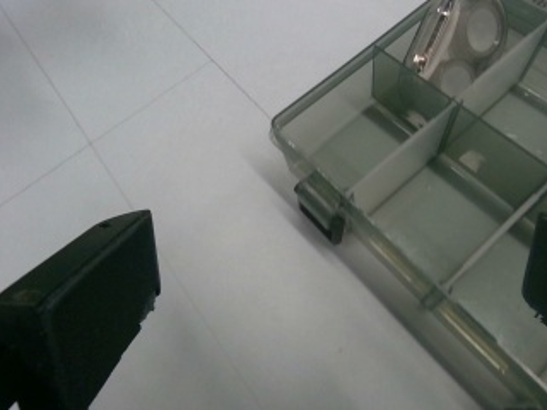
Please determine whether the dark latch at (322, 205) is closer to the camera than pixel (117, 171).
yes

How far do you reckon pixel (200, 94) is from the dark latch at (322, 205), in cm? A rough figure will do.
12 cm

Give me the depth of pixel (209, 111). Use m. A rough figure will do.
0.23 m

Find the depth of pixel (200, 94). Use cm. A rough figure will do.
23 cm

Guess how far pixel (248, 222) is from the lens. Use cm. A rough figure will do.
19 cm

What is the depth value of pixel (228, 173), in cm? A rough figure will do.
21 cm

